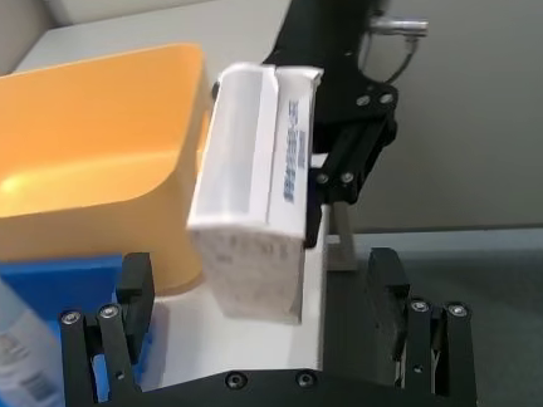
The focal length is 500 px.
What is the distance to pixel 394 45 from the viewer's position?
887 millimetres

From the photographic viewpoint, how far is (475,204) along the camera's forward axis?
3.848ft

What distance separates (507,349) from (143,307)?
111.2 centimetres

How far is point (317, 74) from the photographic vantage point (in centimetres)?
18.5

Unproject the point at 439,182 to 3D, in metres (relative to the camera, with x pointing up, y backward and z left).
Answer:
(0.046, -1.131, -0.375)

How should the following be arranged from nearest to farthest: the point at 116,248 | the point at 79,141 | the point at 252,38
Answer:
1. the point at 116,248
2. the point at 79,141
3. the point at 252,38

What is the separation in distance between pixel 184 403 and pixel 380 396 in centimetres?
4.2

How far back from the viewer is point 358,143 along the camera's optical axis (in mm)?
215

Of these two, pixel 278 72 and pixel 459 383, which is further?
pixel 278 72

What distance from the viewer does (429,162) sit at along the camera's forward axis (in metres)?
1.089

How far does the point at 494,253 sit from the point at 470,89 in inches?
19.70

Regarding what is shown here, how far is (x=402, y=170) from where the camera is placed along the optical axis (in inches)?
43.69

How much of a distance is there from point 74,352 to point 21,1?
0.874 meters

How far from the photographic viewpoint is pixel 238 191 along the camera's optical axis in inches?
6.17

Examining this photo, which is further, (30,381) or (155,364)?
(155,364)

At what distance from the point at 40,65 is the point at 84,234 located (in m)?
0.572

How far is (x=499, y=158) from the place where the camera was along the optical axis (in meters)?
1.066

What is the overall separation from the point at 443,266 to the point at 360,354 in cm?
33.2

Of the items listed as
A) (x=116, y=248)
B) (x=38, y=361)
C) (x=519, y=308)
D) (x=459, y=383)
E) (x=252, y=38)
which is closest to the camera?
(x=459, y=383)

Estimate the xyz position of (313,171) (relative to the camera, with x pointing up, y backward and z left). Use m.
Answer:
(0.014, -0.212, -0.018)

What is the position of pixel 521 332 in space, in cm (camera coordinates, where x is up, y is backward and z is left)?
(-28.3, -110.7, -54.7)

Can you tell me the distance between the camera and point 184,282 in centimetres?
39.6

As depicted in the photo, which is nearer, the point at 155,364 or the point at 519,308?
the point at 155,364
